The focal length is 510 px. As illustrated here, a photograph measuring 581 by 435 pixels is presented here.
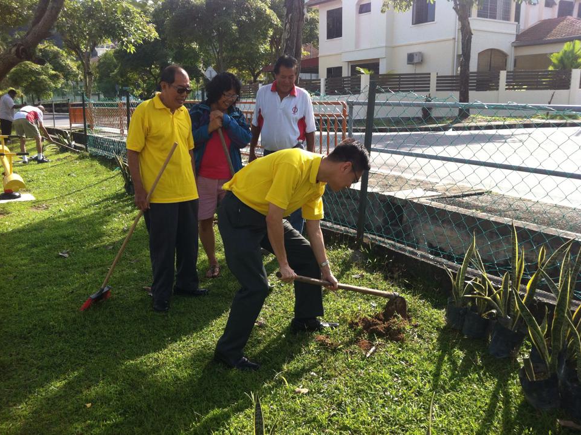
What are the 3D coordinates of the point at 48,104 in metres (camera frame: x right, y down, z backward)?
(-22.97, -10.78, -48.19)

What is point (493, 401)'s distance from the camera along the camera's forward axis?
284 cm

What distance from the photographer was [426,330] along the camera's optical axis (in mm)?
3627

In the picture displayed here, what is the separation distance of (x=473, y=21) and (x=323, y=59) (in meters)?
9.76

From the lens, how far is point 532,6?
28.2m

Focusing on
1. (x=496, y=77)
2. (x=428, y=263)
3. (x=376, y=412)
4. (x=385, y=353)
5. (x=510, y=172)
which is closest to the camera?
(x=376, y=412)

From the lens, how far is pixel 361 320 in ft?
12.3

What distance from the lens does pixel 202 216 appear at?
4504mm

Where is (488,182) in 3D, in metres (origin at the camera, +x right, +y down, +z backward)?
(2.84, -0.51, -7.29)

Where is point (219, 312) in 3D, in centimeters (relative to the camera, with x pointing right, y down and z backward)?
(-55, 75, -398)

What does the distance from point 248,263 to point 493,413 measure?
5.20 ft

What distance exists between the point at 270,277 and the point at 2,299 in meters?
2.27

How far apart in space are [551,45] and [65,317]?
27760mm

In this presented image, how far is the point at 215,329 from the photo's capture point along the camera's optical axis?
3705mm

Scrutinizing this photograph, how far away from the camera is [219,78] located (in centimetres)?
420

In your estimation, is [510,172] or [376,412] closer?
[376,412]

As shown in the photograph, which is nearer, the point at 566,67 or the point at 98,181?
the point at 98,181

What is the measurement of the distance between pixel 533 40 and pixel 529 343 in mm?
26484

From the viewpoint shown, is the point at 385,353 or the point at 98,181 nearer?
the point at 385,353

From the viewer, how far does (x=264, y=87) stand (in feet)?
15.4

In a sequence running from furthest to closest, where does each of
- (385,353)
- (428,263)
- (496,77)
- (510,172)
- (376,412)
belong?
1. (496,77)
2. (510,172)
3. (428,263)
4. (385,353)
5. (376,412)

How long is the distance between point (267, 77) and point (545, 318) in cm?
3360

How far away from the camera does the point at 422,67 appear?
26.0 m
